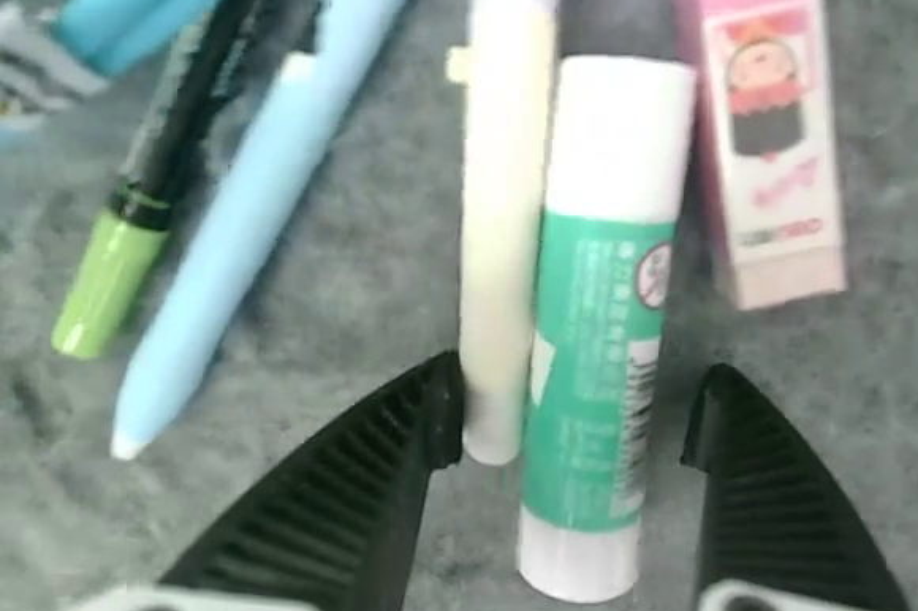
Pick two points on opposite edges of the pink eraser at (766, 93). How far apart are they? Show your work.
Real size ≈ 1.9 cm
Endpoints: (699, 99), (830, 88)
Apparent size = √((830 - 699)² + (99 - 88)²) = 131 px
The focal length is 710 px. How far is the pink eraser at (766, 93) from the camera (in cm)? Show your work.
Distance = focal length · real size / apparent size = 710 · 1.9 / 131 = 10.3 cm
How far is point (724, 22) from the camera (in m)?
0.104
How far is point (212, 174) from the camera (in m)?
0.124
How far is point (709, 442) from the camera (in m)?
0.109
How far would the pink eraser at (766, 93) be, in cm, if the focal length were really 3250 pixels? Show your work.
Distance = focal length · real size / apparent size = 3250 · 1.9 / 131 = 47.1 cm
